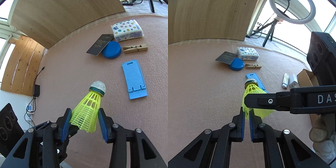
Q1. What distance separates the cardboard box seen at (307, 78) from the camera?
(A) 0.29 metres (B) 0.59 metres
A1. (A)

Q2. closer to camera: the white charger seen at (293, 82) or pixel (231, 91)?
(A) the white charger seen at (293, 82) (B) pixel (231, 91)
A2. (B)

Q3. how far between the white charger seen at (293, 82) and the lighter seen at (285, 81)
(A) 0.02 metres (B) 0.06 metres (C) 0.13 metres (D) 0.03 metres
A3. (D)

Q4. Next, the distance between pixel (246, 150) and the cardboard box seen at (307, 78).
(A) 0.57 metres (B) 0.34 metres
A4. (B)

